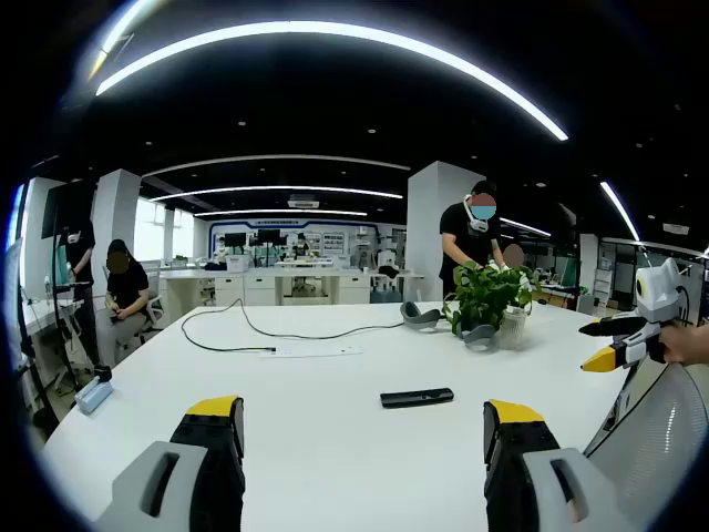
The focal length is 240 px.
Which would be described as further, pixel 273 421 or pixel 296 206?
pixel 296 206

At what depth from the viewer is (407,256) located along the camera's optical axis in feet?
13.008

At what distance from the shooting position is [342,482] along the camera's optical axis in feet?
0.732

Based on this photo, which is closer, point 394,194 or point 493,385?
point 493,385

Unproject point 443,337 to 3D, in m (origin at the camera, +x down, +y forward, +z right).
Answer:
(0.173, 0.777, 0.267)

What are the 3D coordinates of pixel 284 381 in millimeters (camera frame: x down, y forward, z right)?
(207, 465, -183)

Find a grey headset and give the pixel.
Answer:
(420, 318)

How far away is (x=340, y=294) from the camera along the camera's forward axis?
9.418 feet

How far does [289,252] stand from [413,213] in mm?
3030

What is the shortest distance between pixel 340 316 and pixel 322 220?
4809 mm

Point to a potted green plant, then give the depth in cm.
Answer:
(487, 297), 70.3 cm

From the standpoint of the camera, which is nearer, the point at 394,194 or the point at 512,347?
the point at 512,347

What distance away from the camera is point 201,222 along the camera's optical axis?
15.666ft

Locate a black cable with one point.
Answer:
(258, 330)

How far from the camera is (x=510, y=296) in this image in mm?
690

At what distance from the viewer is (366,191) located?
4697 mm

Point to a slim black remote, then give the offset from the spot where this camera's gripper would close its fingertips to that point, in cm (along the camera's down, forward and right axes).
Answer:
[417, 397], offset (16.2, 29.0, 10.0)

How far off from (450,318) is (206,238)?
616.3cm

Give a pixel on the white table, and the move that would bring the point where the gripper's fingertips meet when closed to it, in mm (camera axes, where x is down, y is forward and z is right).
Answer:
[299,388], offset (161, 324, -140)

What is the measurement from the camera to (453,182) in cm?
305.1

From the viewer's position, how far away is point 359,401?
1.365 feet

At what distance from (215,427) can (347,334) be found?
2.431ft
